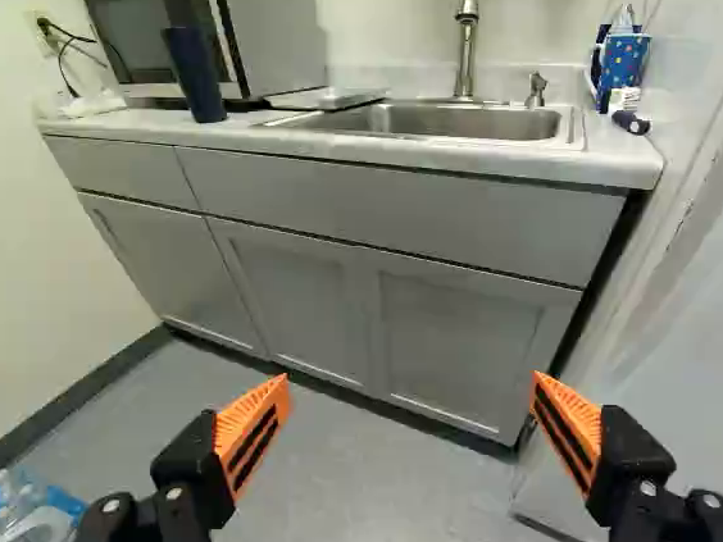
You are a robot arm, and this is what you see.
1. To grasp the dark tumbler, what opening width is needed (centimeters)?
7.5
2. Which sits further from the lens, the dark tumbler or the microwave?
microwave
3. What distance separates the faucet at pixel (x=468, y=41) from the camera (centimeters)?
76.1
